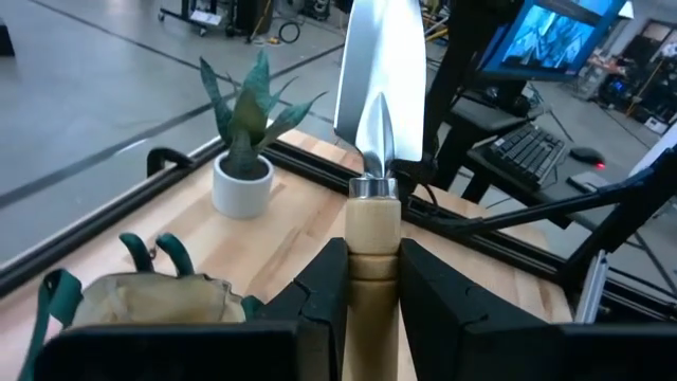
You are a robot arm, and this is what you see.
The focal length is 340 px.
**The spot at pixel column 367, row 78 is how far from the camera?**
11.2 cm

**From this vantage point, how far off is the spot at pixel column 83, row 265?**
44.0 cm

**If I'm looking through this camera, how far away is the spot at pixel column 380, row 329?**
9.8 cm

